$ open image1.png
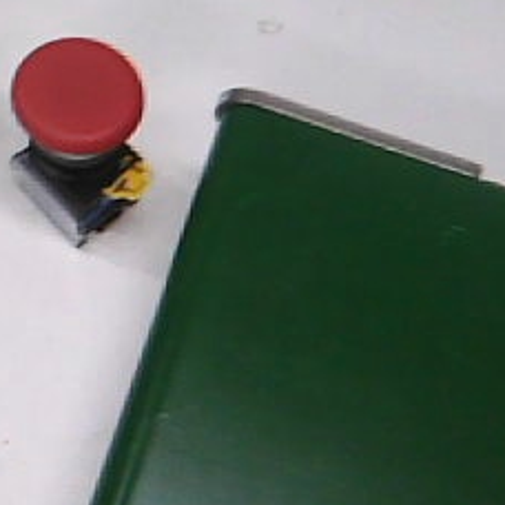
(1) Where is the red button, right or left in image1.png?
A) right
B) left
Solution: B
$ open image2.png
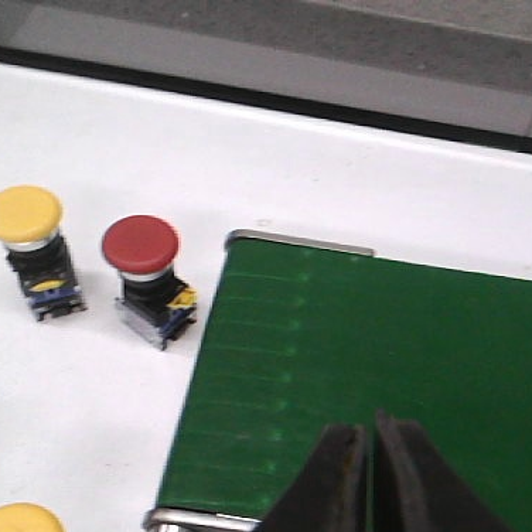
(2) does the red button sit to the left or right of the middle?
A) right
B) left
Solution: B
